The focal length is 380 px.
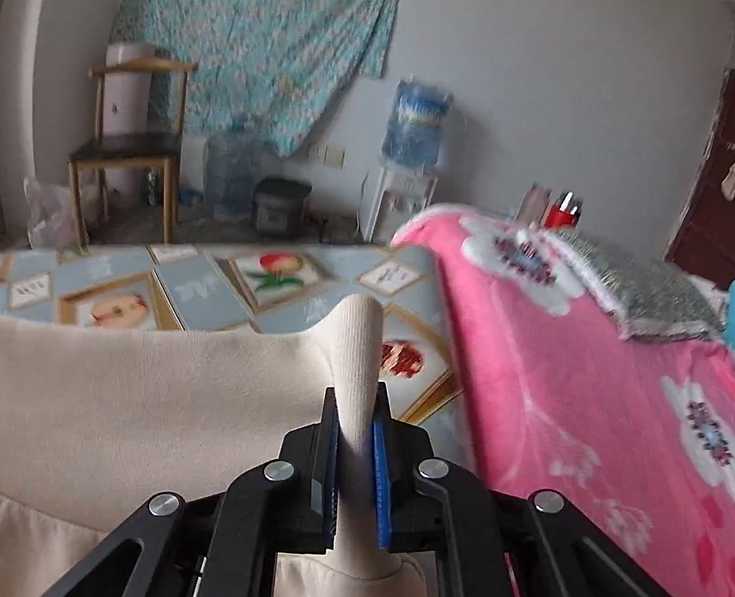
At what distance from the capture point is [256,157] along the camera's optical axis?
1571 mm

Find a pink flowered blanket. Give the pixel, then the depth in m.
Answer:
(601, 392), 0.358 m

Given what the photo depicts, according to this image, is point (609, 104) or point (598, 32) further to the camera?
point (609, 104)

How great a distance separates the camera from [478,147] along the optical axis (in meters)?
1.738

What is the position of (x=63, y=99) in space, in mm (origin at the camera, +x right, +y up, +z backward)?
(-1291, 871, -1036)

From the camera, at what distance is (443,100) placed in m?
1.406

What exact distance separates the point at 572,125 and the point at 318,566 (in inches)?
86.15

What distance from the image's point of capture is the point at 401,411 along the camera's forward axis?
0.973 ft

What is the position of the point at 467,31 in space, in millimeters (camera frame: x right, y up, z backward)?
(485, 1265, -1404)

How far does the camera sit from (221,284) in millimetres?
422

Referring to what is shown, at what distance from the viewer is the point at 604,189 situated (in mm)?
1884

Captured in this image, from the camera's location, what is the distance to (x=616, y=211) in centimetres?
197.3

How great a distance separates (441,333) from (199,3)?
6.007 ft

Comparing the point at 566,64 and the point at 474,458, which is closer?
the point at 474,458

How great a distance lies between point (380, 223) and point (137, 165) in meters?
1.084

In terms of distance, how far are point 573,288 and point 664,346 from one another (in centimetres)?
22.8

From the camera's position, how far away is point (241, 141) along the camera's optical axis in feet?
4.877

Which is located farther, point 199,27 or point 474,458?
point 199,27
